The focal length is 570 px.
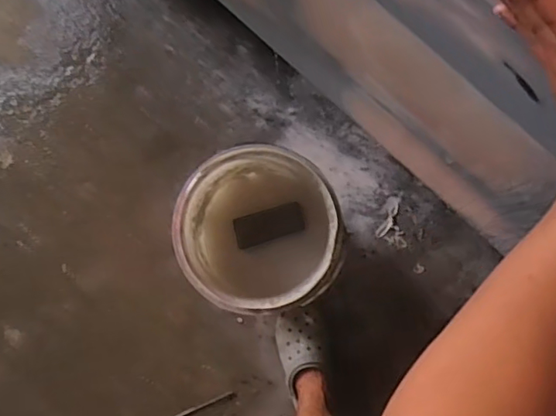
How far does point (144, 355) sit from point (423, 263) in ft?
2.199

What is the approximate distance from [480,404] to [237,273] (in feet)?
3.014

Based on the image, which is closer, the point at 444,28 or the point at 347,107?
the point at 444,28

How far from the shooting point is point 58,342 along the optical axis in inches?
51.64

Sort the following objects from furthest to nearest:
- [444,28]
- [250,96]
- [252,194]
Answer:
1. [250,96]
2. [252,194]
3. [444,28]

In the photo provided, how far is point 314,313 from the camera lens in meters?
1.253

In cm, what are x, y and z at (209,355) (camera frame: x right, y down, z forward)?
(-15.6, 33.7, 127.9)

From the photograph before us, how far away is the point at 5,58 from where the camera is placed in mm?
1352

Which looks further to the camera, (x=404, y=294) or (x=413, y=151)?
(x=404, y=294)

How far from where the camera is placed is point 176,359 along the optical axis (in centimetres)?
127.6

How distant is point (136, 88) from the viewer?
4.377 ft

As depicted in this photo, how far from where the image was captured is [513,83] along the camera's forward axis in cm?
49.5

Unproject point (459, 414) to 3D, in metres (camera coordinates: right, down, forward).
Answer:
(0.095, 0.108, 0.294)

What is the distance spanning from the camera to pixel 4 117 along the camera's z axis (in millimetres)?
1344

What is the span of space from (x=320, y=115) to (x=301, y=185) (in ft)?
0.726

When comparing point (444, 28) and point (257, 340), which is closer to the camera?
point (444, 28)

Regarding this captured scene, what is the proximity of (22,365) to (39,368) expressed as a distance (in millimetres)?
38

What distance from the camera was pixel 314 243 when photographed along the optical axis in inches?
47.20

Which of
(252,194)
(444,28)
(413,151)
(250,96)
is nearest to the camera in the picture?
(444,28)

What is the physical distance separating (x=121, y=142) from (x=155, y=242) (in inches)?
9.79

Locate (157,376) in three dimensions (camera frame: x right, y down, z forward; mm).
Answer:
(-275, 384, 1275)

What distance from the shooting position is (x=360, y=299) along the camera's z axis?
1.282m

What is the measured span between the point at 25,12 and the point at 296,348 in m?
1.019
